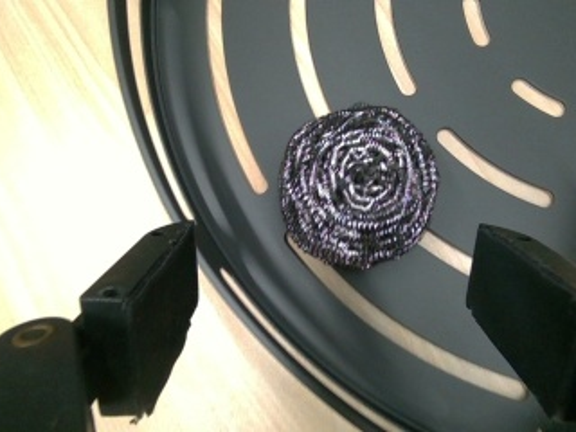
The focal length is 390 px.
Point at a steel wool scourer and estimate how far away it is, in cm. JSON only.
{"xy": [359, 186], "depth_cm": 13.4}
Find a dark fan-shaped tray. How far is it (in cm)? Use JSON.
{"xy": [546, 74], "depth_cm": 17.4}
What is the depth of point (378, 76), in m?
0.180
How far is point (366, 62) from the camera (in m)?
0.181
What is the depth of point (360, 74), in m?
0.181
